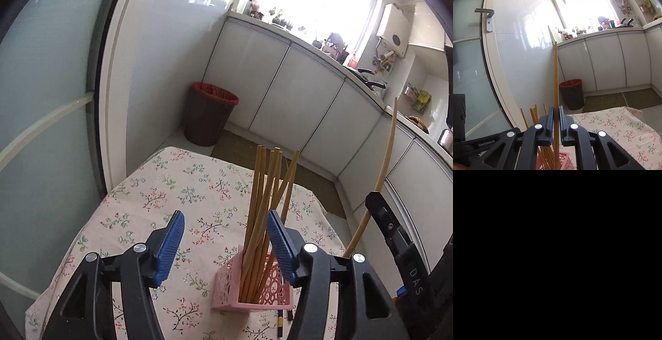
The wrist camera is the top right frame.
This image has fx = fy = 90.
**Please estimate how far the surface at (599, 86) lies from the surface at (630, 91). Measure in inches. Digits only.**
17.4

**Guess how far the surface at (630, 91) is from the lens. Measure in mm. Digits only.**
852

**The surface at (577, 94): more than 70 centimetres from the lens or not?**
yes

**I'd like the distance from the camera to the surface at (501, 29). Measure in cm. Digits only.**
45.3

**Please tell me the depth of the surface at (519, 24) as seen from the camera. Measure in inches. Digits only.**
23.7

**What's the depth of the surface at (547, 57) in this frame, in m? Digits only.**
0.931

